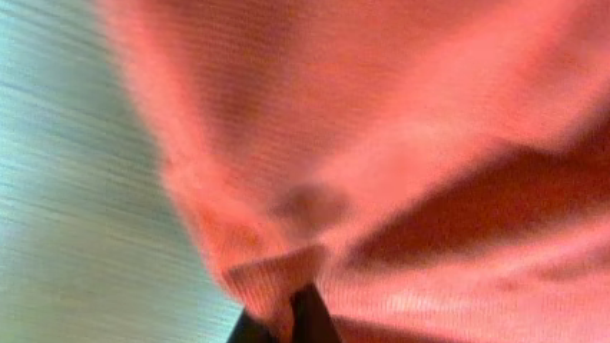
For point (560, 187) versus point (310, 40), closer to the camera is point (310, 40).
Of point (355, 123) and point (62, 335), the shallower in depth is point (355, 123).
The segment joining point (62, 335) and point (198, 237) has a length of 2 in.
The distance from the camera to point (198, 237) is 4 in.
